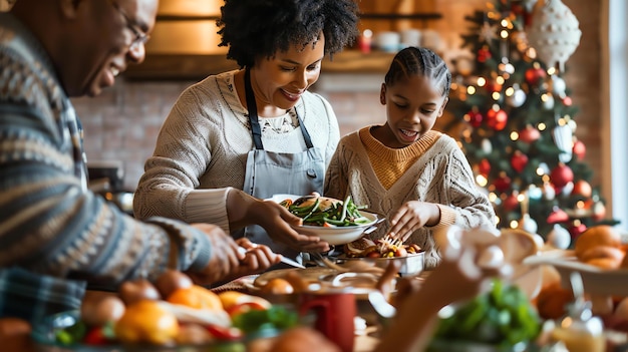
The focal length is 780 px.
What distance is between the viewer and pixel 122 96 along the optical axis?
646 centimetres

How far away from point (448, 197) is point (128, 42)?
1.36 metres

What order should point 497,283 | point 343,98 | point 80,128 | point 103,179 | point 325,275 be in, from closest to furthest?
point 497,283 → point 80,128 → point 325,275 → point 103,179 → point 343,98

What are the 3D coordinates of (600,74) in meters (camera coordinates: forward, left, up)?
(5.89, -2.17, 0.77)

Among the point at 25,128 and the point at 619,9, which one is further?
the point at 619,9

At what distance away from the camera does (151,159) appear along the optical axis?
233cm

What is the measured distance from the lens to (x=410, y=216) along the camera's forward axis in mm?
2133

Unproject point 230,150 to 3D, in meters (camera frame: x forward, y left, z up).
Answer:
(2.39, 0.26, 0.08)

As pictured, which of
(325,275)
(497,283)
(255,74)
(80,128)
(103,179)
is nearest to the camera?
(497,283)

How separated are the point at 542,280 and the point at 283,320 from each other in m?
0.63

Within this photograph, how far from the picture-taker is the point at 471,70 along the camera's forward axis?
18.6ft

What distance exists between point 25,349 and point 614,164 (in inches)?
206

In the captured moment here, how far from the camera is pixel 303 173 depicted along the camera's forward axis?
2473mm

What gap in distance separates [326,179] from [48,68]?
1413 mm

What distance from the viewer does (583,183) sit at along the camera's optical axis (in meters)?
5.17

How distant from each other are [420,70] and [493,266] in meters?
1.44

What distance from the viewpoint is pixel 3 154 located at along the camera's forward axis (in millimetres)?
1064

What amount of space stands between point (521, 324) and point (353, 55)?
17.4 ft

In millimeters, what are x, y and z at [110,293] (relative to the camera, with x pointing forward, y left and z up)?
(1567, 410, -237)

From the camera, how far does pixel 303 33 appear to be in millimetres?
2264

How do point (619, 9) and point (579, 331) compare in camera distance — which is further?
point (619, 9)

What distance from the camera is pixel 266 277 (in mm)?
1756
